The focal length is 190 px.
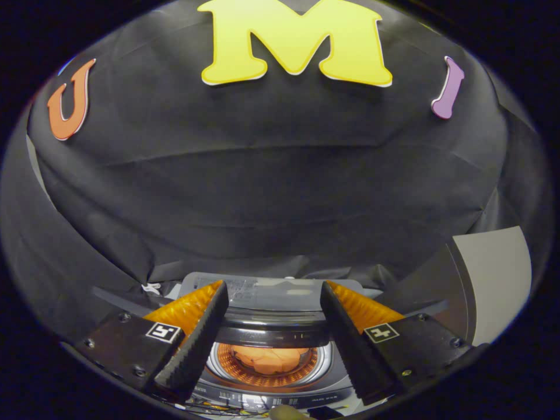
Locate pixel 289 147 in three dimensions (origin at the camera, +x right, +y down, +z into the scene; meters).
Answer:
(0.022, -0.159, 0.399)

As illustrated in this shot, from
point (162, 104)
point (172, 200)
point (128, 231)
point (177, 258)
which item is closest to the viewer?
point (162, 104)

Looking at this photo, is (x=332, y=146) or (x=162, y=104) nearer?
(x=162, y=104)

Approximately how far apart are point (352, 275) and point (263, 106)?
1.004 metres

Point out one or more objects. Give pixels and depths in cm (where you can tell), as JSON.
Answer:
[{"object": "lid", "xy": [273, 290]}, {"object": "black cloth wall", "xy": [273, 192], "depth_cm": 50.5}, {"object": "clothes", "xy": [269, 359]}]

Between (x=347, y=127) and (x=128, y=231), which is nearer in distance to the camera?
(x=347, y=127)

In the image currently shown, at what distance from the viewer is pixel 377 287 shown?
91.8 centimetres

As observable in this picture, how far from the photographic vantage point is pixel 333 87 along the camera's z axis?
0.928 feet

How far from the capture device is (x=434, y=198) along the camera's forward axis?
542 mm

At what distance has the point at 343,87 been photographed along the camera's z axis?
0.281 metres

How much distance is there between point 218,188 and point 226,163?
91 millimetres

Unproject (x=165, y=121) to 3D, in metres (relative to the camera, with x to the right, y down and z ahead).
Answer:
(-0.250, -0.223, 0.309)

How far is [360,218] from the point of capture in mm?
621

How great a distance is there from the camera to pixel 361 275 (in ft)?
3.064

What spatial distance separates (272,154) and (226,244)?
463 millimetres

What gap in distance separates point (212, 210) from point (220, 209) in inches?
1.10

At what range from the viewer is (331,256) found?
32.71 inches

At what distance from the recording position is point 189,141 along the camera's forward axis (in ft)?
1.180
